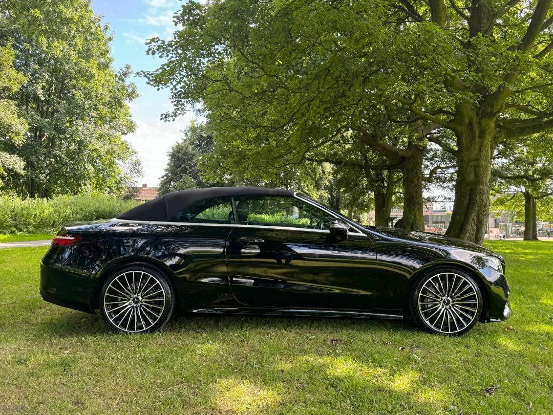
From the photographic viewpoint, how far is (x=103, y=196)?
31741 mm

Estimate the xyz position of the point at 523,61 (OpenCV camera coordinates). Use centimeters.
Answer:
(528, -312, 818)

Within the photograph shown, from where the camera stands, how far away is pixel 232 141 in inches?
567

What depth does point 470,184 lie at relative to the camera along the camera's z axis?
10.0m

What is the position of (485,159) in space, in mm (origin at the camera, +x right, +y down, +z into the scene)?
(5367, -1233, 9907)

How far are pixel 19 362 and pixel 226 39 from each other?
8645 millimetres

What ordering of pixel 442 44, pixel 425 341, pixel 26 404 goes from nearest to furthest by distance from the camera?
pixel 26 404, pixel 425 341, pixel 442 44

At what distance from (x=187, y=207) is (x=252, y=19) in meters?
6.52

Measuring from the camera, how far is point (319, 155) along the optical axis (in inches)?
695

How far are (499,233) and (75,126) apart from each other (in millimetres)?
77296

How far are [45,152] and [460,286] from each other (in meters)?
31.7

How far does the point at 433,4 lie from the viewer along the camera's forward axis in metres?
9.81

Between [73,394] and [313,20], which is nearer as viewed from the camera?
[73,394]

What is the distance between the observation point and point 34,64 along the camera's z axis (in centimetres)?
2903

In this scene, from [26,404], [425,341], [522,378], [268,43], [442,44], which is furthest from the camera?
[268,43]

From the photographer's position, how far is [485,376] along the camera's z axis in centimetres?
313

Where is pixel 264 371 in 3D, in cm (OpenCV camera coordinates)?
(-9, 130, 312)

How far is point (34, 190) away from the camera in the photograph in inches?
1197

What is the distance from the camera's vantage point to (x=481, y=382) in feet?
9.90

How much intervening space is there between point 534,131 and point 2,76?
2784 cm

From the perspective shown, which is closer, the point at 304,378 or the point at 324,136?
the point at 304,378

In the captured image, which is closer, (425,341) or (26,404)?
(26,404)

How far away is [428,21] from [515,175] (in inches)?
706
